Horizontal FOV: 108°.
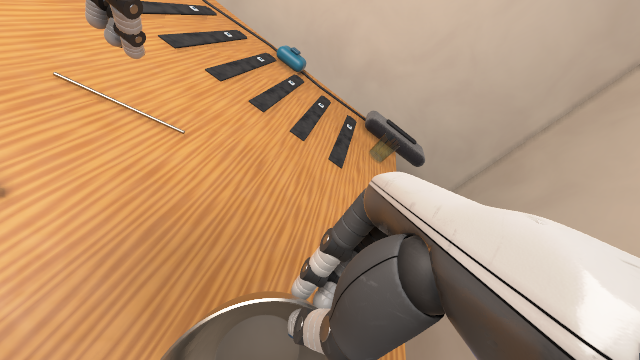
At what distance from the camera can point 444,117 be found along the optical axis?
5.069 feet

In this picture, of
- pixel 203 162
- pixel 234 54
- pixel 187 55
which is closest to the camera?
pixel 203 162

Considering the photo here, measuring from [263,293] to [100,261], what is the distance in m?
0.31

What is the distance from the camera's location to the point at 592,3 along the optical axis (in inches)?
43.70

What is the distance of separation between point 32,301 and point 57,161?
228mm

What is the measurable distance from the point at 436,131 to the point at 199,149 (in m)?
1.53

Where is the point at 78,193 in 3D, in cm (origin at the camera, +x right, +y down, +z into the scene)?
(-39.5, 2.2, 38.0)

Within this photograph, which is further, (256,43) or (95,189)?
(256,43)

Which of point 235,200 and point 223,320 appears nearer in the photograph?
point 223,320

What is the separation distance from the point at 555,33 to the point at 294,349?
182.1 cm

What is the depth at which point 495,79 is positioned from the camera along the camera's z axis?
4.477ft

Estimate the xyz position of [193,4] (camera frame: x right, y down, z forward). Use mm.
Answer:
(-591, -820, 1086)

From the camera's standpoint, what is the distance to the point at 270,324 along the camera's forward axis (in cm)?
23.5

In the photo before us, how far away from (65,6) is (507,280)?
1.05 meters

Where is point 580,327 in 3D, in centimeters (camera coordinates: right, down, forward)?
(5.8, 3.3, 5.1)

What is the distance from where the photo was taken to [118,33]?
253mm

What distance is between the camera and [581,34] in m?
1.18

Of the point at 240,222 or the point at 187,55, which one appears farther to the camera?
the point at 187,55

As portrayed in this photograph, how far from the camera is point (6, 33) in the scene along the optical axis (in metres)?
0.49

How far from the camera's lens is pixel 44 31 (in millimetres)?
540

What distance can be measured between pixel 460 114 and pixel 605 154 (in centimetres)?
67.2

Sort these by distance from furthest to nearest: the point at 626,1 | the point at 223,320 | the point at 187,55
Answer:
the point at 626,1 → the point at 187,55 → the point at 223,320

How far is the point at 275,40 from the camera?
60.26 inches
